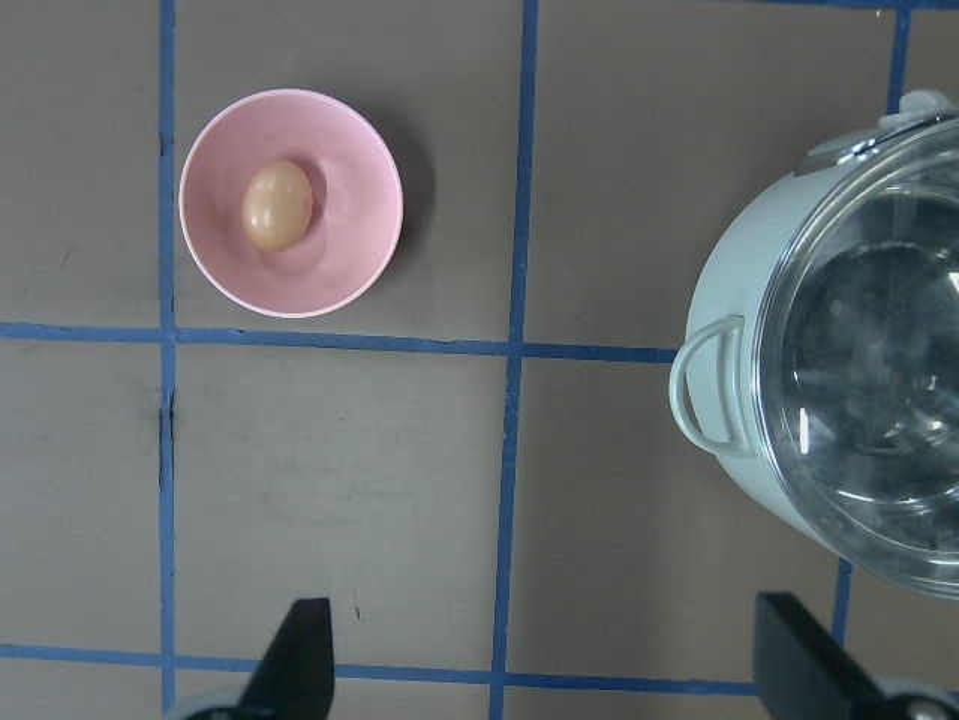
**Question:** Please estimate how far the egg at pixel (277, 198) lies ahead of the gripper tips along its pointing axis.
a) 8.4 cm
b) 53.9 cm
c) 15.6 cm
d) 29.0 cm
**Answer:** d)

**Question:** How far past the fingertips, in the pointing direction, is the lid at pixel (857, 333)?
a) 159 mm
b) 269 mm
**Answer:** b)

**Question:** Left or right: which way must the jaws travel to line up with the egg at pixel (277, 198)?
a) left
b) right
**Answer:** a)

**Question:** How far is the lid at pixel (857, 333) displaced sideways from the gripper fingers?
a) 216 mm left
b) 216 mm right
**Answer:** b)

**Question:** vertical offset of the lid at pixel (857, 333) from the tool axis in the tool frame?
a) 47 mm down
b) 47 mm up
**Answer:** b)

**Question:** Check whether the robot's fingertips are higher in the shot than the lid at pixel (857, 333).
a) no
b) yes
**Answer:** a)

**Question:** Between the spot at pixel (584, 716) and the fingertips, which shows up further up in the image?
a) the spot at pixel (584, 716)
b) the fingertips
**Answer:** b)

